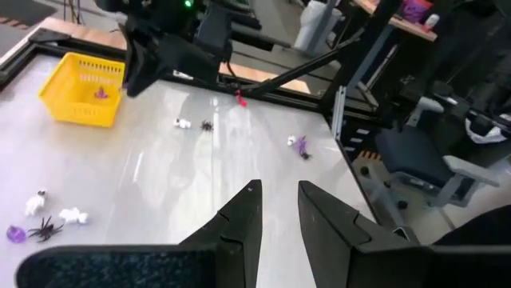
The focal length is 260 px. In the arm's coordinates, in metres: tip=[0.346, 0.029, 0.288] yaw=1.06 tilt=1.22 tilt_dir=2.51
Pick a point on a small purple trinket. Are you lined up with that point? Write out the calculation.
Small purple trinket: pixel (17, 235)
Going straight down, the gripper lands: below the image
Gap right in the image ≈ -0.227 m
Gap up in the image ≈ 0.094 m
Image right, in the arm's axes = (cos(yaw), sin(yaw)) = (cos(1.06), sin(1.06)) = (0.489, 0.872)
Image up, in the arm's axes = (-sin(yaw), cos(yaw)) = (-0.872, 0.489)
Move = gap right · image right + gap up · image up = -0.227 · (0.489, 0.872) + 0.094 · (-0.872, 0.489) = (-0.193, -0.152) m
Target = tip + move = (0.346, 0.029) + (-0.193, -0.152) = (0.153, -0.123) m
Distance to move = √((-0.193)² + (-0.152)²) = 0.246 m
Lined up (within 0.02 m)? 0.246 ≥ 0.02, so no
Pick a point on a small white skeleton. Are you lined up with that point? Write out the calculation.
Small white skeleton: pixel (34, 204)
Going straight down, the gripper lands: below the image
Gap right in the image ≈ -0.231 m
Gap up in the image ≈ 0.133 m
Image right, in the arm's axes = (cos(yaw), sin(yaw)) = (cos(1.06), sin(1.06)) = (0.489, 0.872)
Image up, in the arm's axes = (-sin(yaw), cos(yaw)) = (-0.872, 0.489)
Move = gap right · image right + gap up · image up = -0.231 · (0.489, 0.872) + 0.133 · (-0.872, 0.489) = (-0.229, -0.136) m
Target = tip + move = (0.346, 0.029) + (-0.229, -0.136) = (0.117, -0.107) m
Distance to move = √((-0.229)² + (-0.136)²) = 0.266 m
Lined up (within 0.02 m)? 0.266 ≥ 0.02, so no
